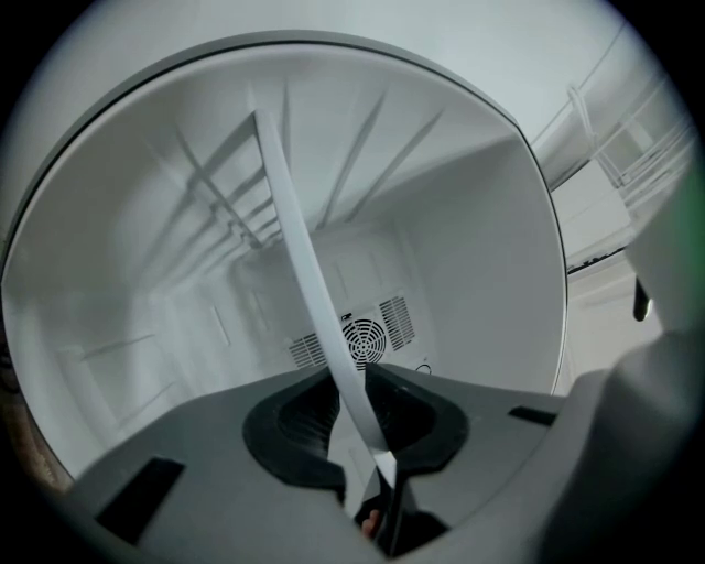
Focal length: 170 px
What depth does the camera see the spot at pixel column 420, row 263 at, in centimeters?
That's 25.3 centimeters.
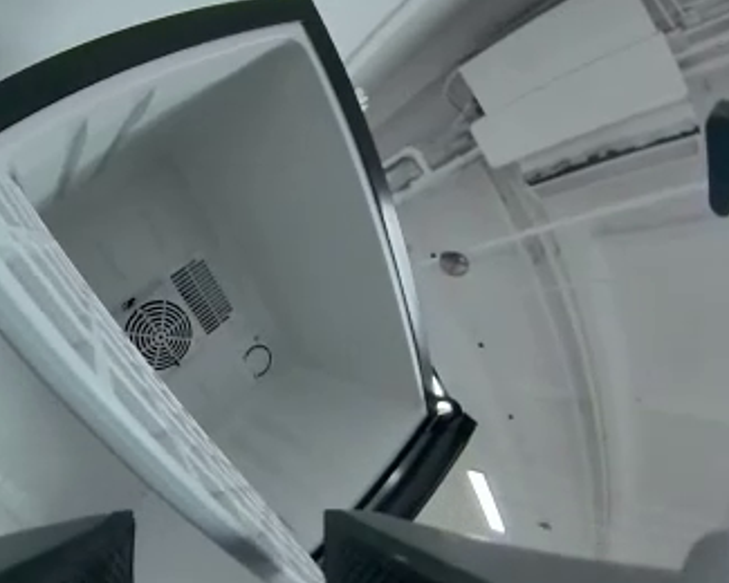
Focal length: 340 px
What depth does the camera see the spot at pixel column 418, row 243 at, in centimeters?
That's 342.0 centimeters.
